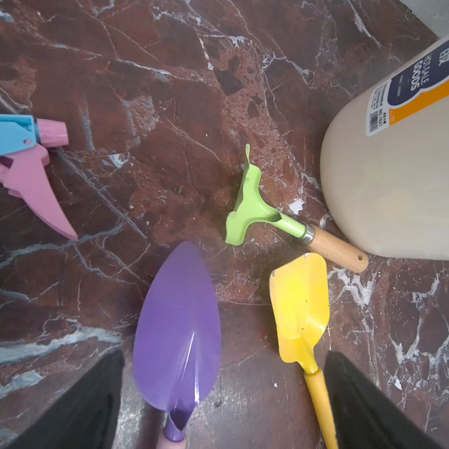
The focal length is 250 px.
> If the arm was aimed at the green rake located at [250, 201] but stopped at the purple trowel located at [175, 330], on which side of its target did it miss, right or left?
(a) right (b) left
b
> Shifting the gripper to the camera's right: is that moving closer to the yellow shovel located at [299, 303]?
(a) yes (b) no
a
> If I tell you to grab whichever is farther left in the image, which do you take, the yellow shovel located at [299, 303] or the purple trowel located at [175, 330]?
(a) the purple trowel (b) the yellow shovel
a
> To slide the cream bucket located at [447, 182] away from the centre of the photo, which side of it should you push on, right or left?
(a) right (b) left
b
